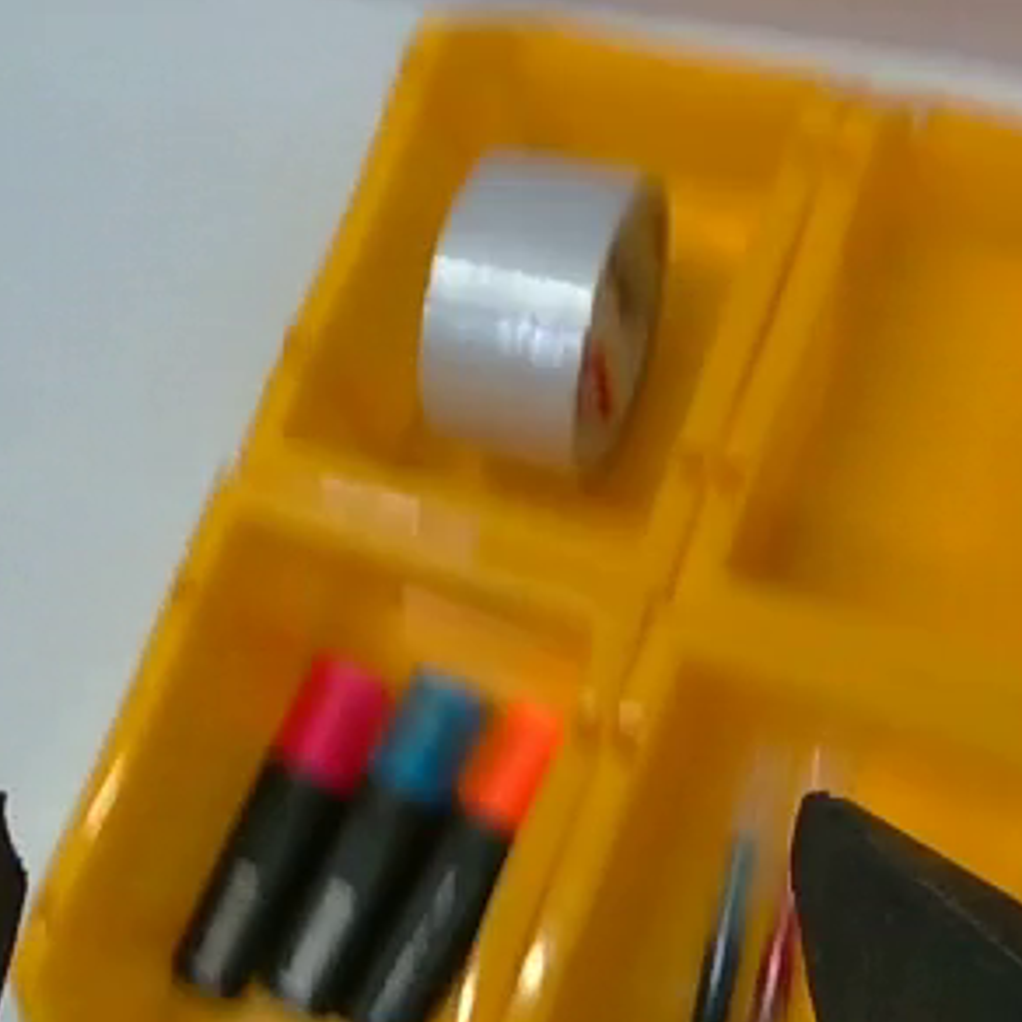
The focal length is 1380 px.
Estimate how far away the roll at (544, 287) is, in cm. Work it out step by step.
True size ≈ 8.2 cm
Endpoints: (511, 457), (570, 162)
Apparent size = √((570 − 511)² + (457 − 162)²) = 301 px
Depth = focal length × true size ÷ apparent size = 1380 × 8.2 ÷ 301 = 37.6 cm
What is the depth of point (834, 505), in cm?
40.7
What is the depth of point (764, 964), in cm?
37.5
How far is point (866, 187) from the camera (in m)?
0.37
